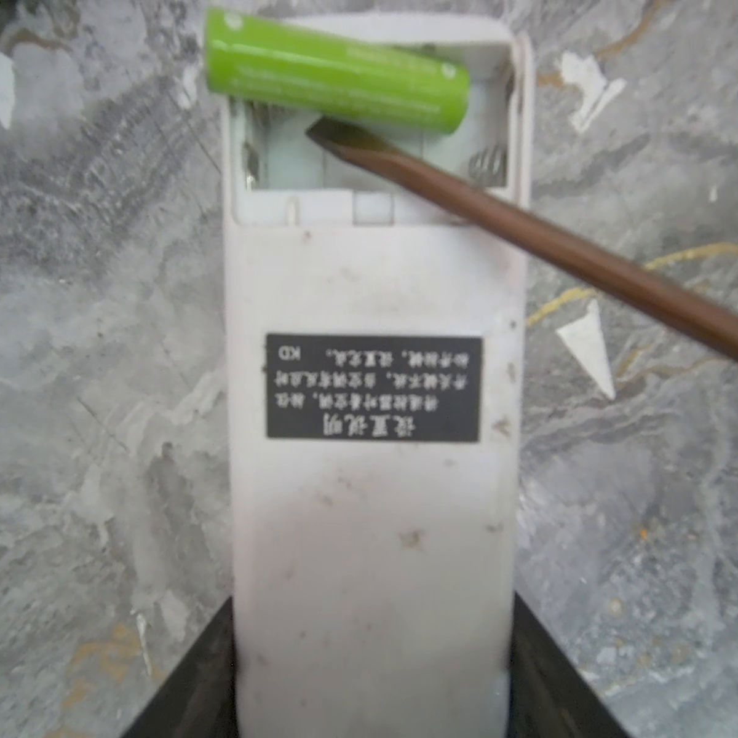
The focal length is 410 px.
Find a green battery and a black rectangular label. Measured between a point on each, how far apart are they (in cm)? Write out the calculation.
Green battery: at (272, 63), depth ~ 6.2 cm
Black rectangular label: at (350, 388), depth ~ 7.0 cm
Difference across the image ~ 4.8 cm
Depth difference = 7.0 - 6.2 = 0.8 cm
Straight-line distance = sqrt(difference across the image**2 + depth difference**2) = sqrt(4.8**2 + 0.8**2) = 4.9 cm
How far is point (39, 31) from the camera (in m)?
0.08
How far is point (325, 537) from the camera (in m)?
0.07
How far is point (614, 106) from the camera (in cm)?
8.3
